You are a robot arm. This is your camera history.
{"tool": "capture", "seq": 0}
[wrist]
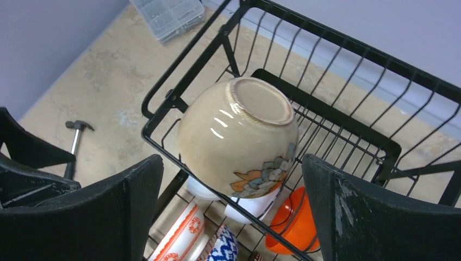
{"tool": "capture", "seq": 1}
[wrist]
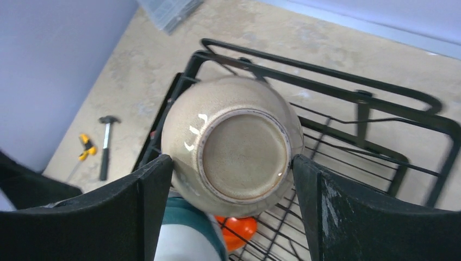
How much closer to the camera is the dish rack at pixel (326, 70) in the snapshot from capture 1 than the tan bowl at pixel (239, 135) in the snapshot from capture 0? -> 3.4 cm
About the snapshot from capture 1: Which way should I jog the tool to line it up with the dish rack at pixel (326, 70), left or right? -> right
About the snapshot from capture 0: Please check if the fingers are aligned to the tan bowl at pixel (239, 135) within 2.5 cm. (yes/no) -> yes
